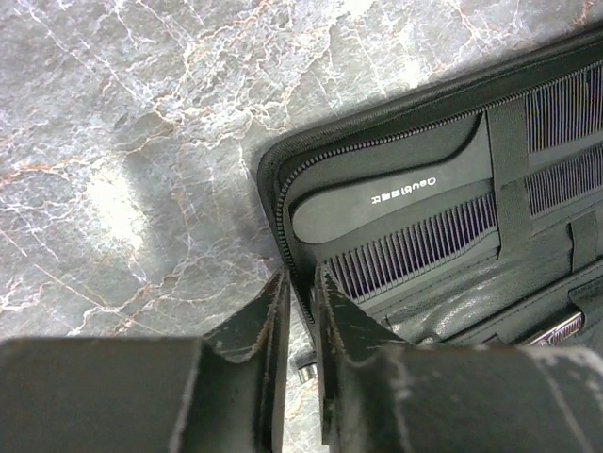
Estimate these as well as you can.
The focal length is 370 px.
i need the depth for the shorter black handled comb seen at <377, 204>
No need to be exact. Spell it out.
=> Fifteen centimetres.
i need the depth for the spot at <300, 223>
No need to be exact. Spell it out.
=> Fourteen centimetres.
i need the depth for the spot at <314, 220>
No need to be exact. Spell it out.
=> Fifteen centimetres.
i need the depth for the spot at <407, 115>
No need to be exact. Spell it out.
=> Fifteen centimetres.
